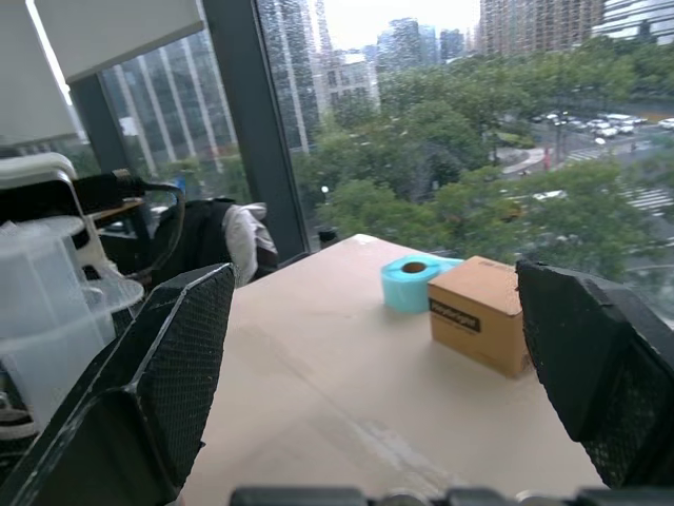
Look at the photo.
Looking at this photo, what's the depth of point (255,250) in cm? 111.2
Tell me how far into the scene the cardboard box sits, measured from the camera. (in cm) 46.6
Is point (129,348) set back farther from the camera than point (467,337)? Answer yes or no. No.
